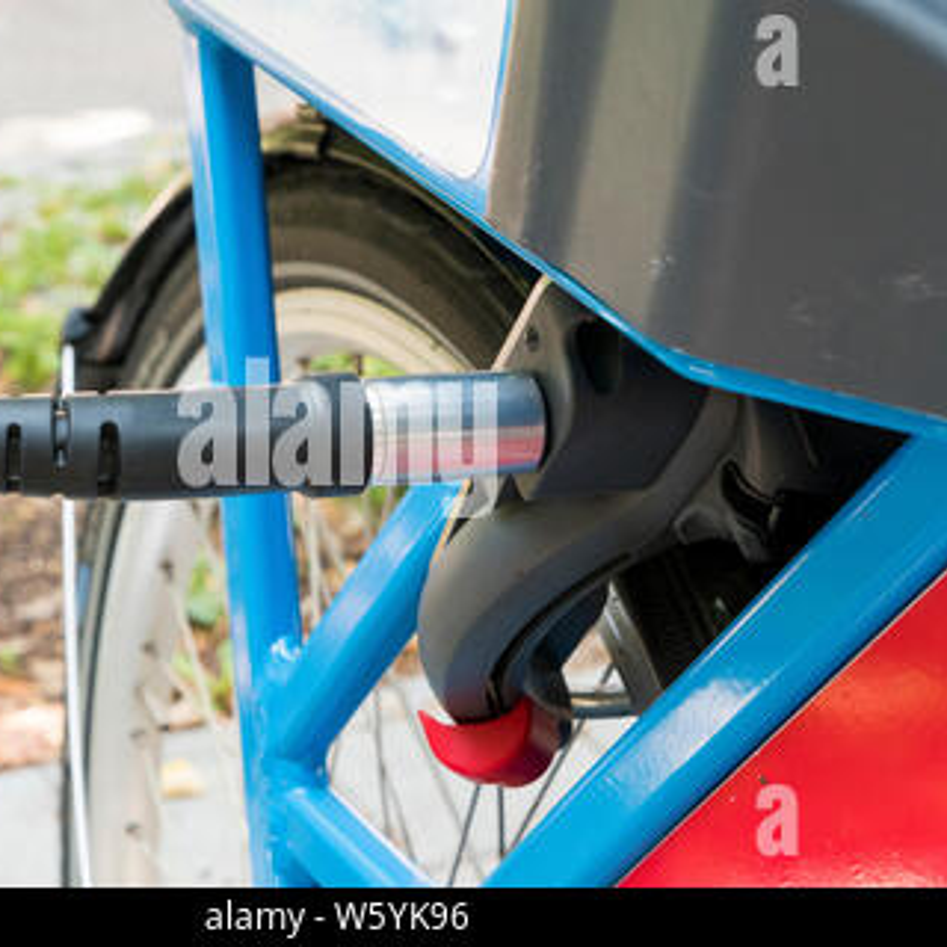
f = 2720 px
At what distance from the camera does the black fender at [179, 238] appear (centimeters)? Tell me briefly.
The black fender at [179, 238] appears at a camera distance of 141.1 cm.

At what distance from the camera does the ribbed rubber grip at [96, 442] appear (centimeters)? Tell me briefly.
The ribbed rubber grip at [96, 442] appears at a camera distance of 91.2 cm.

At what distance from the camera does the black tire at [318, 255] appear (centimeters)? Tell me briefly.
The black tire at [318, 255] appears at a camera distance of 127.3 cm.

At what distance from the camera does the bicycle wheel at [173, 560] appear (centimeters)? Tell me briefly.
The bicycle wheel at [173, 560] appears at a camera distance of 150.3 cm.

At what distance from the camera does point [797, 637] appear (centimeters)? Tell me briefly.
Point [797, 637] appears at a camera distance of 89.6 cm.

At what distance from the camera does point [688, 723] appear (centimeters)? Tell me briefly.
Point [688, 723] appears at a camera distance of 93.3 cm.

